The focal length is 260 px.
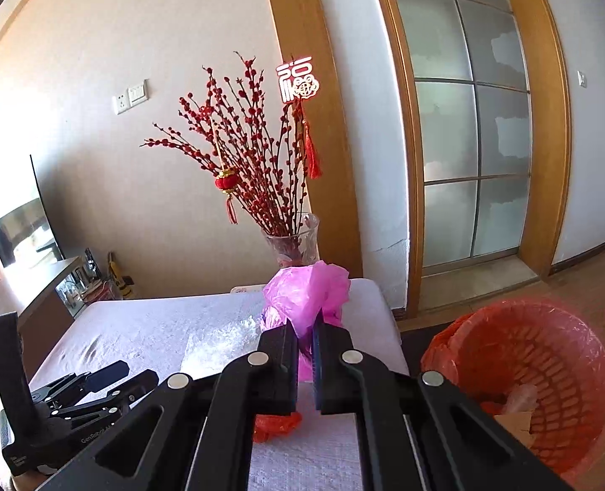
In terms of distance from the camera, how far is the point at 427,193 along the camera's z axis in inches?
46.16

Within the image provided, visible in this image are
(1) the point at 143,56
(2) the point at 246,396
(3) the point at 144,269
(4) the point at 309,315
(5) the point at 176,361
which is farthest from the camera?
(3) the point at 144,269

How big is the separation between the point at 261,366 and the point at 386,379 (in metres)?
0.038

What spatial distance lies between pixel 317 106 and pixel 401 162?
344 mm

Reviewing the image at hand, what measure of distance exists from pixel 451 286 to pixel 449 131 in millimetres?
837

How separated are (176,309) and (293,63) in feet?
1.492

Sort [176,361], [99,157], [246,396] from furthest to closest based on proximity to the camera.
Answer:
[99,157]
[176,361]
[246,396]

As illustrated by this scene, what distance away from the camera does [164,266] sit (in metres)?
1.050

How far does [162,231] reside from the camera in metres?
0.969

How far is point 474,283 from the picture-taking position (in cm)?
124.4

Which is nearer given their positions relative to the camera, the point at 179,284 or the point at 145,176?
the point at 145,176

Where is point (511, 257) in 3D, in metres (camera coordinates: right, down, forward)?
(1.398, 0.083, 1.314)

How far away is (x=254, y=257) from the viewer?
40.05 inches

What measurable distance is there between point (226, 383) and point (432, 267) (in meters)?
1.530

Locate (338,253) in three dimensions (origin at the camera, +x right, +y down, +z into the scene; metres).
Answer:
(0.135, 0.030, 0.970)

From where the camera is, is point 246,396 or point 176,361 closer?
point 246,396

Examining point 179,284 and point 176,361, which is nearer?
point 176,361

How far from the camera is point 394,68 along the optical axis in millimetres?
659

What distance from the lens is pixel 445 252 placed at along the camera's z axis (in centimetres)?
134.0

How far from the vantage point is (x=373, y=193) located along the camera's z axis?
0.879 m

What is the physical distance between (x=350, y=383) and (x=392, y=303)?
1145 millimetres

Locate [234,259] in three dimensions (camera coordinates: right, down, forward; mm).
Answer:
(-274, 58, 1023)

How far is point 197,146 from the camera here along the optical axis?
2.669 ft
